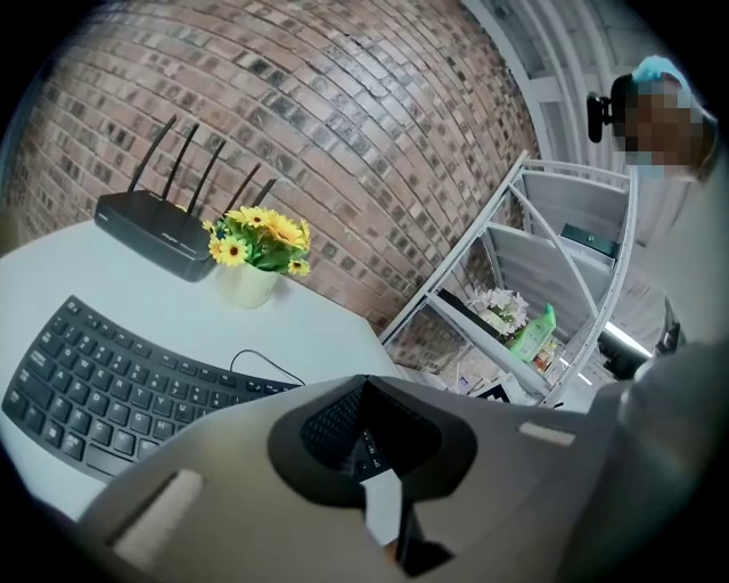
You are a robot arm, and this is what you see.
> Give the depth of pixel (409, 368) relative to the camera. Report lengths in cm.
Close to 107.7 centimeters.
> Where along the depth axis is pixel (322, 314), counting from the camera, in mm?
Approximately 483 millimeters.
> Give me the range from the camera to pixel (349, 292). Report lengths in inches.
I'd estimate 24.9 inches.
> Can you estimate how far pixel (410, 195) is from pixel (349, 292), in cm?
Estimated: 41.1 centimeters.
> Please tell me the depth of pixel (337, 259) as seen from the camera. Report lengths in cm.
That's 55.8 centimeters.
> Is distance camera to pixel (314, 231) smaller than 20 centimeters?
no
